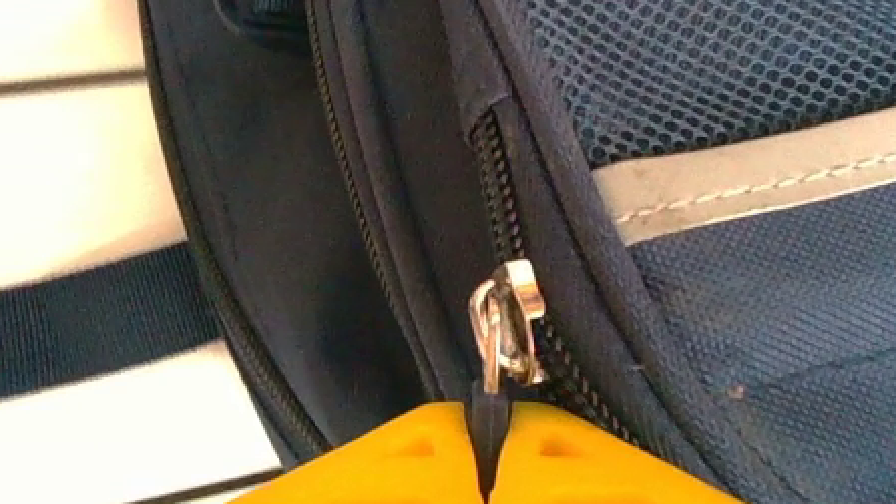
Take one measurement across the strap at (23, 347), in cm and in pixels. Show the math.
Real span: about 2.2 cm
Edges: (13, 289), (30, 388)
Span in the image = sqrt((30 - 13)^2 + (388 - 289)^2) = 100 px
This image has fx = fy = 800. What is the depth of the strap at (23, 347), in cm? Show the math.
Depth = focal length * real span / span in the image = 800 * 2.2 / 100 = 17.6 cm
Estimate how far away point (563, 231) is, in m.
0.096
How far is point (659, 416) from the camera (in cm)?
9.2
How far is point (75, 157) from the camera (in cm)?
18.9
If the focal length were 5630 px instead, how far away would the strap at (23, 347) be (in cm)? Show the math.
Depth = focal length * real span / span in the image = 5630 * 2.2 / 100 = 123.9 cm
